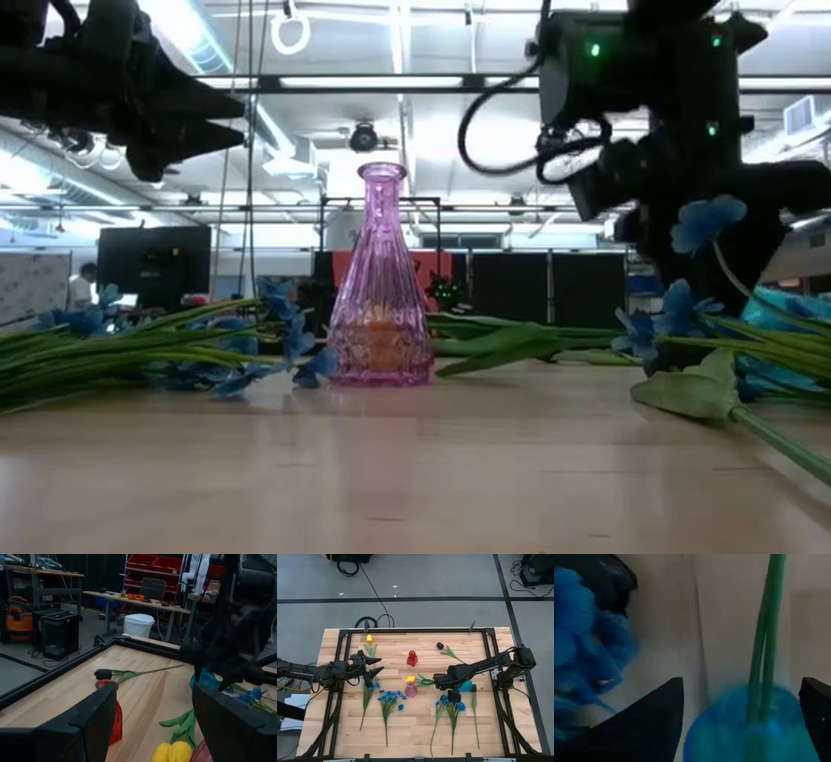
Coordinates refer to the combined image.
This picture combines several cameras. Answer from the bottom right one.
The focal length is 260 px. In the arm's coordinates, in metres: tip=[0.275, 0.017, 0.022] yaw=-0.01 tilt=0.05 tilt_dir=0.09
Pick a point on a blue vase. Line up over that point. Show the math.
Blue vase: at (754, 739)
Where the gripper would land: (738, 660)
Gap right in the image ≈ 0.007 m
Gap up in the image ≈ -0.034 m
Image right, in the arm's axes = (cos(yaw), sin(yaw)) = (cos(-0.01), sin(-0.01)) = (1.000, -0.010)
Image up, in the arm's axes = (-sin(yaw), cos(yaw)) = (0.010, 1.000)
Move = gap right × image right + gap up × image up = 0.007 × (1.000, -0.010) + (-0.034) × (0.010, 1.000) = (0.007, -0.034) m
Goal = tip + move = (0.275, 0.017) + (0.007, -0.034) = (0.282, -0.017) m
Length of the move = √(0.007² + (-0.034)²) = 0.035 m
Lined up before the move (within 0.02 m)? 0.035 ≥ 0.02, so no
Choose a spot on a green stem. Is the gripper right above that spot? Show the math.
Green stem: at (770, 585)
Where the gripper would land: (738, 660)
Gap right in the image ≈ 0.014 m
Gap up in the image ≈ 0.038 m
Image right, in the arm's axes = (cos(yaw), sin(yaw)) = (cos(-0.01), sin(-0.01)) = (1.000, -0.010)
Image up, in the arm's axes = (-sin(yaw), cos(yaw)) = (0.010, 1.000)
Move = gap right × image right + gap up × image up = 0.014 × (1.000, -0.010) + 0.038 × (0.010, 1.000) = (0.014, 0.038) m
Goal = tip + move = (0.275, 0.017) + (0.014, 0.038) = (0.289, 0.055) m
Length of the move = √(0.014² + 0.038²) = 0.040 m
Lined up (within 0.02 m)? 0.040 ≥ 0.02, so no
